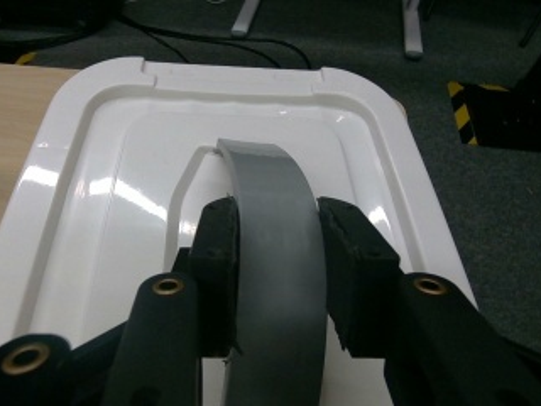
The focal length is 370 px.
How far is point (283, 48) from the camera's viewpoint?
1591mm

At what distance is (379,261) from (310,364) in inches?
1.13

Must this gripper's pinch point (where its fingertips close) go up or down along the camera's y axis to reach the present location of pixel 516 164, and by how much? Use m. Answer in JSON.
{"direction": "up", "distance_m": 0.133}

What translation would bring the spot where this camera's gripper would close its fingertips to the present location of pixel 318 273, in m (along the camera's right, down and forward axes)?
(0.010, 0.010, -0.023)

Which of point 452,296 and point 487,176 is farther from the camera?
point 487,176

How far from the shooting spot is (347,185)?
208mm

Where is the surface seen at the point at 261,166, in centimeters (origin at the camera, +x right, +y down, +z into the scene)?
(-0.3, -1.2, 12.2)

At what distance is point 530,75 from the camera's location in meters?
1.294

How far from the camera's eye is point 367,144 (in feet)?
0.740

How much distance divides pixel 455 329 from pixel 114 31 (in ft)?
6.205

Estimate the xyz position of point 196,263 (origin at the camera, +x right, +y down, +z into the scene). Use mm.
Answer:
(-15, 12, 73)

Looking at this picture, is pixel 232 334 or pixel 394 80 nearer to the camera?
pixel 232 334

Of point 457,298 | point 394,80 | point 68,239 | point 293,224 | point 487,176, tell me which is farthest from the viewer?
point 394,80

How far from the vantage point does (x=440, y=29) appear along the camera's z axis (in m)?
1.765

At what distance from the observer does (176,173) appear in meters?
0.201

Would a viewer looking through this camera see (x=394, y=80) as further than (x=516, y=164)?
Yes

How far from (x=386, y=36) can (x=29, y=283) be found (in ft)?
6.053

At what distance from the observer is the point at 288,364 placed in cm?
8.2

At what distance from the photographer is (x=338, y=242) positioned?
8.4 cm

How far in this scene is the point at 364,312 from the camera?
78mm

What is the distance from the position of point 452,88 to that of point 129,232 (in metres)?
1.596

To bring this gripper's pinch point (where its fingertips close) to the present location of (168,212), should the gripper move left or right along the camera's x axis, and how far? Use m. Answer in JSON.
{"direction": "left", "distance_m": 0.054}

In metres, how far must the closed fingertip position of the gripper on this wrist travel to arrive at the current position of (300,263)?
0.025

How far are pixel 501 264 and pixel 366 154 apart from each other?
103.5 centimetres

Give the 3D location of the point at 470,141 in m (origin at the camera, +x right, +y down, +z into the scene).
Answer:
(0.692, -0.214, 1.317)

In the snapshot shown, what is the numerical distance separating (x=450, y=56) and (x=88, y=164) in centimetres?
178.7

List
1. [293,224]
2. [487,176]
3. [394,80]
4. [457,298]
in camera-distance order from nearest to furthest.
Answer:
[457,298] → [293,224] → [487,176] → [394,80]
